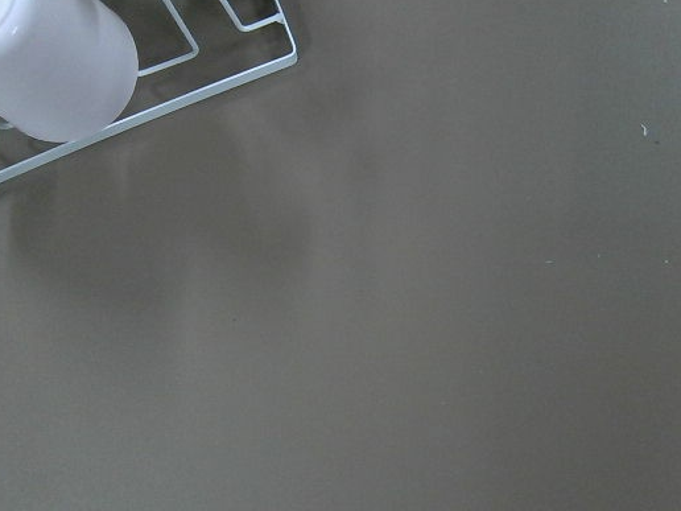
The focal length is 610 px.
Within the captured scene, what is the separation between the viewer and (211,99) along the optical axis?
391 mm

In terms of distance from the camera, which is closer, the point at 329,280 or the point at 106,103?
the point at 106,103

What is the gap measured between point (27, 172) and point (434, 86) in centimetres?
26.3

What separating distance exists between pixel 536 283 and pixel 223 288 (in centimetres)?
19.5

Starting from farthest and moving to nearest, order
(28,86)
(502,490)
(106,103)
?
(502,490), (106,103), (28,86)

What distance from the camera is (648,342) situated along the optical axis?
381 mm

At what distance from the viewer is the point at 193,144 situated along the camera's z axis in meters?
0.389

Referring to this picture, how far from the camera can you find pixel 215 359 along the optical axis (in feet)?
1.248

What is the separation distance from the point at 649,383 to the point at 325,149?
0.819 ft

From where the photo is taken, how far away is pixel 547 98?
0.392m

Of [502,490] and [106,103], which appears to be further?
[502,490]

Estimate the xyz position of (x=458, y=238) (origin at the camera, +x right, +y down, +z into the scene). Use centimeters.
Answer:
(7.4, -1.1, 38.5)

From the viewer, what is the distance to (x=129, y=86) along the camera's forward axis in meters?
0.302

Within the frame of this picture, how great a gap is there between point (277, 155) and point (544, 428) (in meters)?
0.238

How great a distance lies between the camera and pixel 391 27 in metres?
0.395

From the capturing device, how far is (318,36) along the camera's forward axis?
39.4cm

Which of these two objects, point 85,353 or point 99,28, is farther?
point 85,353

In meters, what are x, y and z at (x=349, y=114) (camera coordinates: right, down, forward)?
(0.005, -0.090, 0.391)

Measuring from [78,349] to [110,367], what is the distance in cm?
2.3

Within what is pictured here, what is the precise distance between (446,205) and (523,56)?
10.9 cm

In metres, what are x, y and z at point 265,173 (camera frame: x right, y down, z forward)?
(-0.047, -0.052, 0.388)

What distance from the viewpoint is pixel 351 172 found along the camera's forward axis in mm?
388

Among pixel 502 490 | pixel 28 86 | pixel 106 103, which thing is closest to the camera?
pixel 28 86
